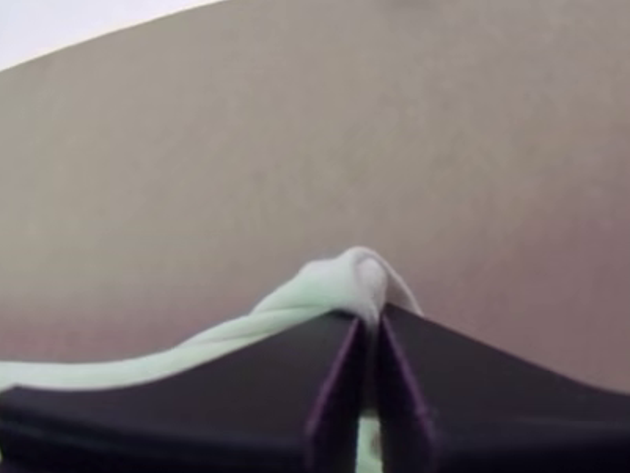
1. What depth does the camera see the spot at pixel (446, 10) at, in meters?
Maybe 0.27 meters.
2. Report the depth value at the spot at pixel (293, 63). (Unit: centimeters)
The camera is 28 centimeters from the spot at pixel (293, 63).
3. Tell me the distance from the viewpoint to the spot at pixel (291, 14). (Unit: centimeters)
About 30 centimeters.
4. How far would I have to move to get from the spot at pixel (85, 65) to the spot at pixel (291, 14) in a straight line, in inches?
Approximately 7 inches.
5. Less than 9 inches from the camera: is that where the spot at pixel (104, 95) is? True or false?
False
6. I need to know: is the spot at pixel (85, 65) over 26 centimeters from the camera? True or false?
True
